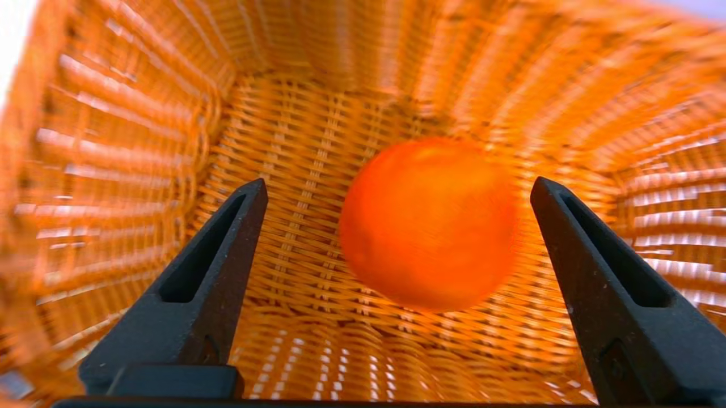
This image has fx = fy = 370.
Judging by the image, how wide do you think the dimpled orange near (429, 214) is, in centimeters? Approx. 6.9 centimeters.
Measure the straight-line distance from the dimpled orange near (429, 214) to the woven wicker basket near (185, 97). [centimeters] Approx. 13.0 centimeters.
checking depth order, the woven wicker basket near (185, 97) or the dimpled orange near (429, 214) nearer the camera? The dimpled orange.
